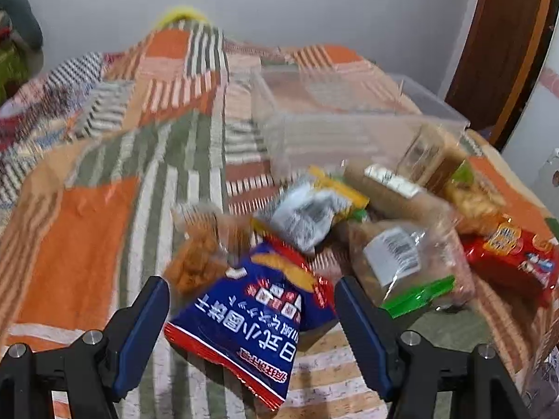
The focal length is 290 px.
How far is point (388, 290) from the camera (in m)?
0.147
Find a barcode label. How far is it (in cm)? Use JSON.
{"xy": [401, 260], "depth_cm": 15.5}
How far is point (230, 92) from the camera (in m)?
0.506
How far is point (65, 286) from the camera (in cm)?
20.4
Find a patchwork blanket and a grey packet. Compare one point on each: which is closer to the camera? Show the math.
Patchwork blanket: pixel (77, 232), depth ≈ 25.8 cm
Grey packet: pixel (304, 213), depth ≈ 21.6 cm
Depths: 21.6 < 25.8
Answer: grey packet
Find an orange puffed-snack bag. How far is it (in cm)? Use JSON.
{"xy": [197, 250], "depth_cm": 18.7}
